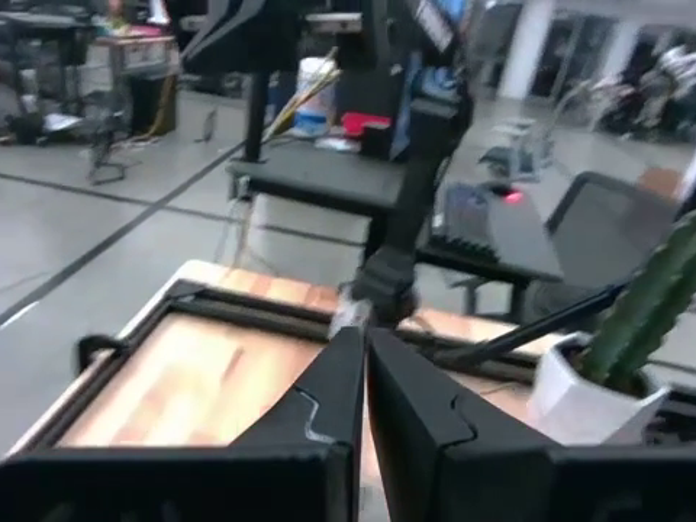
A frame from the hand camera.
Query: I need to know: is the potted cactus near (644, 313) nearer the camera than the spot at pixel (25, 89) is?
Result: yes
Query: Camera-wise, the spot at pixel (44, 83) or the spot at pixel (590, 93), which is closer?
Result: the spot at pixel (44, 83)
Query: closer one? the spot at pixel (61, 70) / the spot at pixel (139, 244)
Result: the spot at pixel (139, 244)
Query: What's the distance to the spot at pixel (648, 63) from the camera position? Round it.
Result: 15 feet
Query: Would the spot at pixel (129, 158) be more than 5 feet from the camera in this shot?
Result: yes
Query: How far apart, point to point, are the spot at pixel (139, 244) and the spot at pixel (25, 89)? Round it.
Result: 6 feet
